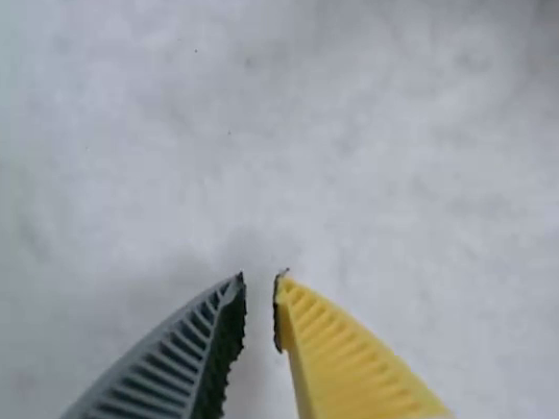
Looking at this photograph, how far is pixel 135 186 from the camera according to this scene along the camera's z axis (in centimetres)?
15.5

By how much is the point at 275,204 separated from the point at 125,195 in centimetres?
5.0

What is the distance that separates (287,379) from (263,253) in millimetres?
39

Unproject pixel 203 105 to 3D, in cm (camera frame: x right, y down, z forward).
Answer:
(-2.5, -3.5, 15.7)

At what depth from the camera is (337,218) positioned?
14.8 cm

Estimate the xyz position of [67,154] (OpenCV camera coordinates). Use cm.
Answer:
(-7.2, -1.9, 15.9)

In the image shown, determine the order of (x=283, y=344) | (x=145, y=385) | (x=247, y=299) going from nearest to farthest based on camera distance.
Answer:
(x=145, y=385) < (x=283, y=344) < (x=247, y=299)

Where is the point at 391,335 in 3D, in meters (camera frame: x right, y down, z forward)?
(0.033, 0.038, 0.141)

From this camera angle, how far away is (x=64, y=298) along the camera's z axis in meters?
0.152

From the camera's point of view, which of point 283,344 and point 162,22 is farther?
point 162,22

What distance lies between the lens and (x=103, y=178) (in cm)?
15.7

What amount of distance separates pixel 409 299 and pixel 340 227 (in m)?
0.030

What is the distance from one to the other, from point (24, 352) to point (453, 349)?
13.3 cm

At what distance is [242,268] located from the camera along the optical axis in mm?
148

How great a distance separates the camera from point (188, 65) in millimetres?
160

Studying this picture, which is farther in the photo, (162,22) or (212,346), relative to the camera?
(162,22)

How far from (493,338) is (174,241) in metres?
0.101

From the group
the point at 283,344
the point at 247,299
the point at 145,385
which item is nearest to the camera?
the point at 145,385

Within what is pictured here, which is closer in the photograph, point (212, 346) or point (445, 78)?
point (212, 346)

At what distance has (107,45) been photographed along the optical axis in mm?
164

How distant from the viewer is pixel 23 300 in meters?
0.154

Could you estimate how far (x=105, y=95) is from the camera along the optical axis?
161 mm

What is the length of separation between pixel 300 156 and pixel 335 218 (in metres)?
0.023
